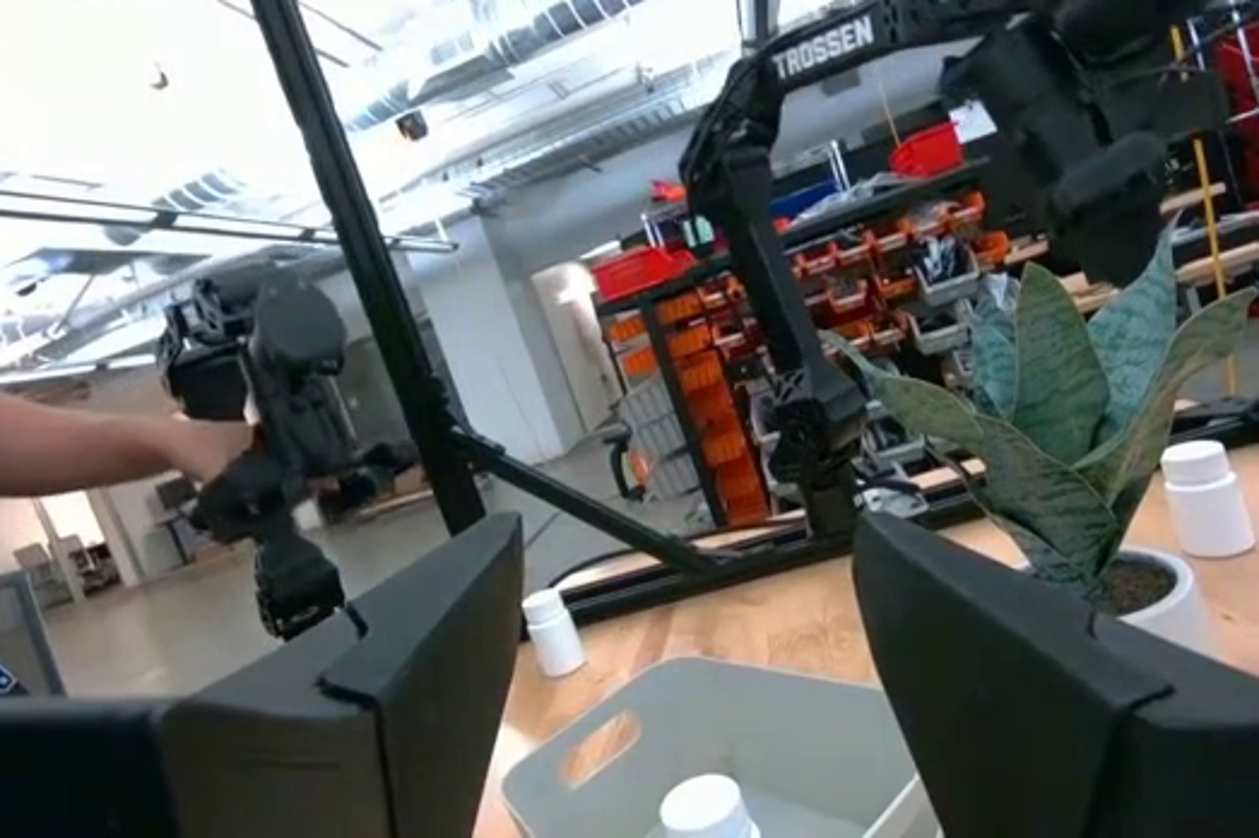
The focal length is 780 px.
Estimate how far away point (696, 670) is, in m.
0.45
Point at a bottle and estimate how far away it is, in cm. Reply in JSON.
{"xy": [1209, 509], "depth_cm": 51.8}
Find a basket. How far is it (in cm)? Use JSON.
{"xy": [785, 730], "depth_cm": 40.6}
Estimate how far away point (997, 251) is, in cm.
244.8
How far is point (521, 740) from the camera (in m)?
0.63
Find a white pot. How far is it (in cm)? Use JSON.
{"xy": [1175, 620], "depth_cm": 35.5}
